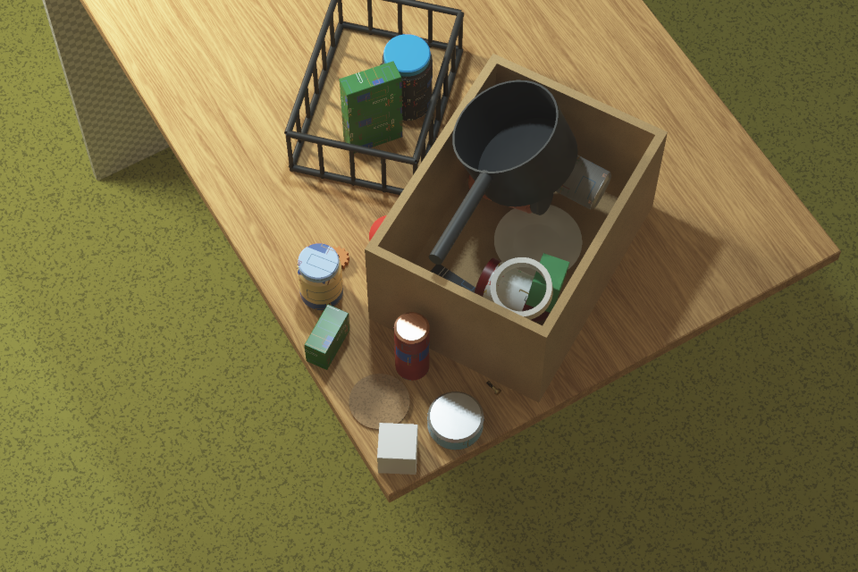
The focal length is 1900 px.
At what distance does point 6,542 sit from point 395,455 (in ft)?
4.28

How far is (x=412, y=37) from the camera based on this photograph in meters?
3.06

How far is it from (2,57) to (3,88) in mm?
87

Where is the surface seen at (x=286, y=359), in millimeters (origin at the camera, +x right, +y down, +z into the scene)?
(-300, 155, 3995)

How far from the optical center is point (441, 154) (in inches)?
113.55

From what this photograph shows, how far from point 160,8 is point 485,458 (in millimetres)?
1189

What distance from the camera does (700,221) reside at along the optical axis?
10.041 ft

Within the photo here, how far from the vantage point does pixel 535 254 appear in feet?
9.92

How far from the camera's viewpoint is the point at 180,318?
4042mm

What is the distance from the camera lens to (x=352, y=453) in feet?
12.77

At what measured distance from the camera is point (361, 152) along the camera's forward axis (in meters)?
2.99

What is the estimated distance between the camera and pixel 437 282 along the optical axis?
2756mm

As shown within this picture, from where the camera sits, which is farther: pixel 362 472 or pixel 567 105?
pixel 362 472

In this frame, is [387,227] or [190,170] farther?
[190,170]

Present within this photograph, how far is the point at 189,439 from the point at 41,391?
13.07 inches

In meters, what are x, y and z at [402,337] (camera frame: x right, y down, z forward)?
(-0.039, 0.076, 2.810)

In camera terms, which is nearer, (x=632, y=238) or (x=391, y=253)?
(x=391, y=253)
